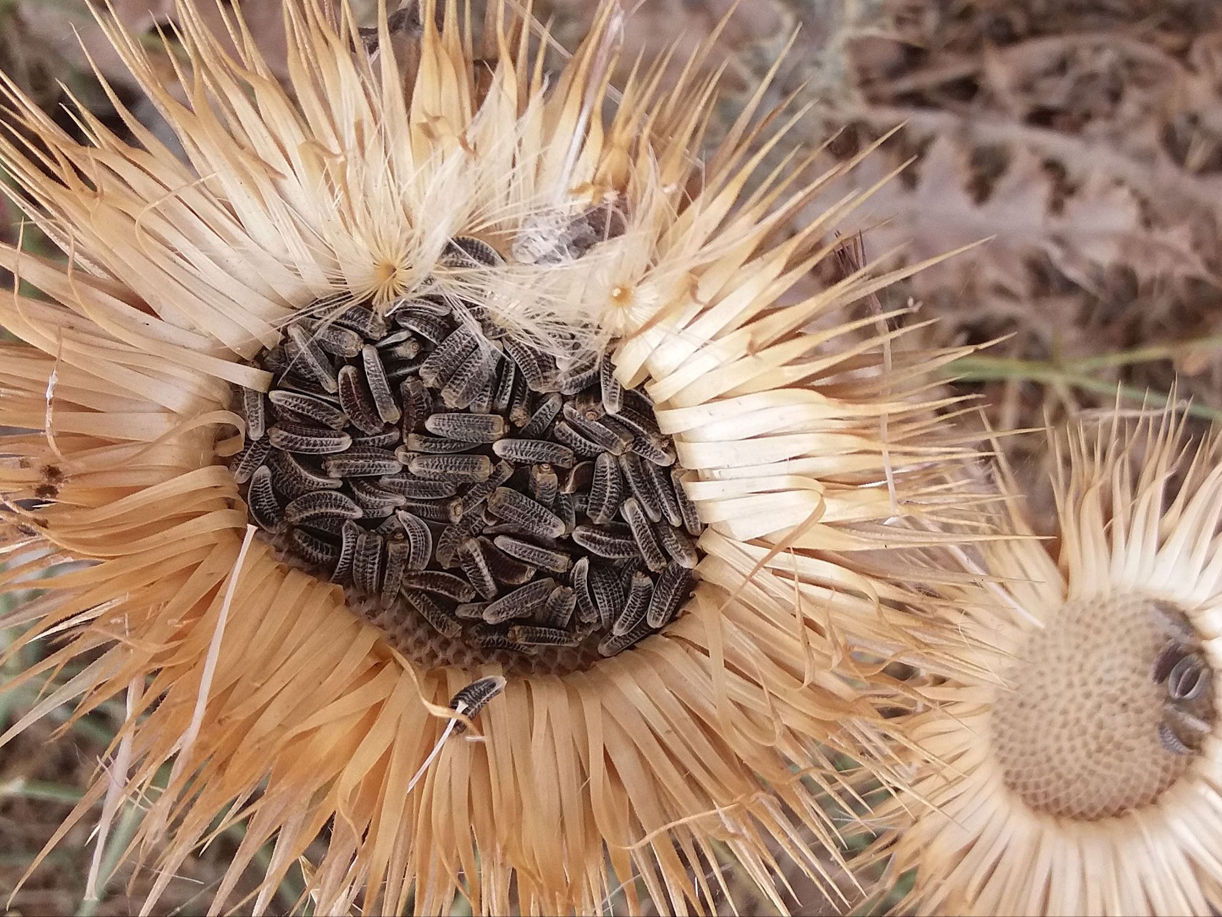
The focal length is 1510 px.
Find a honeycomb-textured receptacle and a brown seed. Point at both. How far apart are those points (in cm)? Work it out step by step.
Honeycomb-textured receptacle: pixel (1087, 710), depth ≈ 10.5 cm
Brown seed: pixel (418, 487), depth ≈ 9.5 cm
Offset in the image plane ≈ 4.8 cm
Depth offset = 10.5 - 9.5 = 1.0 cm
Total distance = √(offset in the image plane² + depth offset²) = √(4.8² + 1.0²) = 4.9 cm
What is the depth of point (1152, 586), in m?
0.107
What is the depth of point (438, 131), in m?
0.085
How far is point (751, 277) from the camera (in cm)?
8.6
